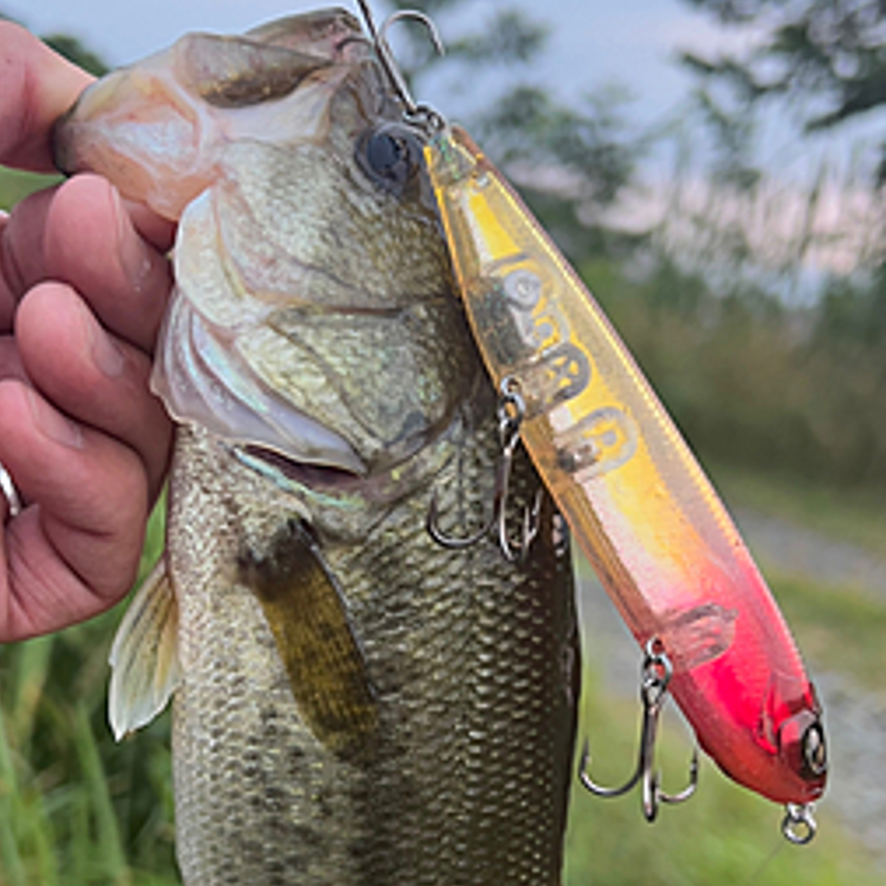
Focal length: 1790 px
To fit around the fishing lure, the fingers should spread 1.9 centimeters.
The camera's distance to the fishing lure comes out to 24.1 centimeters.
